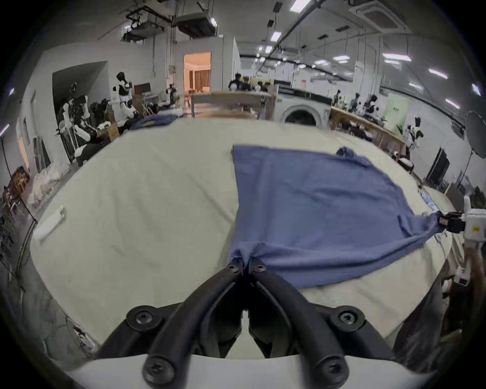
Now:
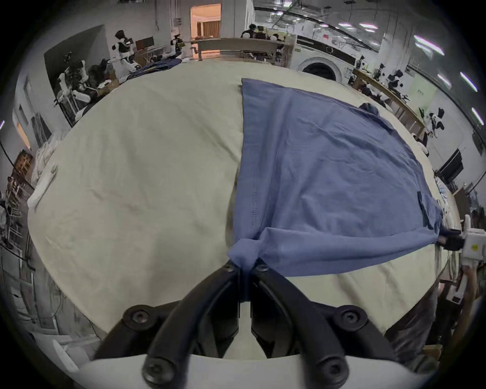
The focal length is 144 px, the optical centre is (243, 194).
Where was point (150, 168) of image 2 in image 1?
[162, 232]
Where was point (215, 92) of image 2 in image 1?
[210, 158]
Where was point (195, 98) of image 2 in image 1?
[193, 165]
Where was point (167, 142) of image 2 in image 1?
[174, 209]
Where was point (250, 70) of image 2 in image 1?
[239, 131]
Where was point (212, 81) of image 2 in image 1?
[206, 146]
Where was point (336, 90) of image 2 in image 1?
[315, 139]
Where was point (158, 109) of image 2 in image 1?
[161, 173]
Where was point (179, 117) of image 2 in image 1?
[181, 185]
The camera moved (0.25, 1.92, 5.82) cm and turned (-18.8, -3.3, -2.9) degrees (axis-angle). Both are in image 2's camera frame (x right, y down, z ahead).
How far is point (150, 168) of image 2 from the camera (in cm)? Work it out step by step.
Match in image 1: (162, 232)
Lens distortion: too large to triangulate
Depth ≈ 17.0 cm
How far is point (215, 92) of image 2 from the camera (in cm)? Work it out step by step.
Match in image 1: (210, 158)
Lens distortion: too large to triangulate
Depth ≈ 29.3 cm
